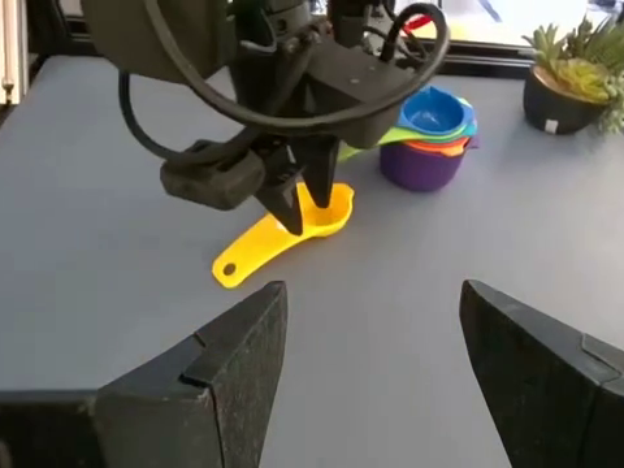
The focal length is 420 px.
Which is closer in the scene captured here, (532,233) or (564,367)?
(564,367)

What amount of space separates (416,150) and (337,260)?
121mm

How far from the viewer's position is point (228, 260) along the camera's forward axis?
0.332 meters

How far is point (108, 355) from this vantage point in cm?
28.6

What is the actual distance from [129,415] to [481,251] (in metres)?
0.358

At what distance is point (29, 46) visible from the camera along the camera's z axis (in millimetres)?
520

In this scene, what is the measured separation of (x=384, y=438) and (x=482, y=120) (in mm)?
396

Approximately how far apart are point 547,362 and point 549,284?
0.315 m

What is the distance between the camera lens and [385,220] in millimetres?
378

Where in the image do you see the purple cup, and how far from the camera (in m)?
(423, 165), 0.378 m

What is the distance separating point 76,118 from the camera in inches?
18.11

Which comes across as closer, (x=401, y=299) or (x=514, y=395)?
(x=514, y=395)

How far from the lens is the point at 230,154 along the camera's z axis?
0.794 feet

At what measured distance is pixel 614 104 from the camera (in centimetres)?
46.1

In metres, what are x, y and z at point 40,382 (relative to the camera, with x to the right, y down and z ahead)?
(-0.167, 0.092, 0.273)

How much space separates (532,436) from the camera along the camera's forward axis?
72 millimetres

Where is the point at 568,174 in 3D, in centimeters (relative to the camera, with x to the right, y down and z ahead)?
(27.9, -6.4, 43.7)
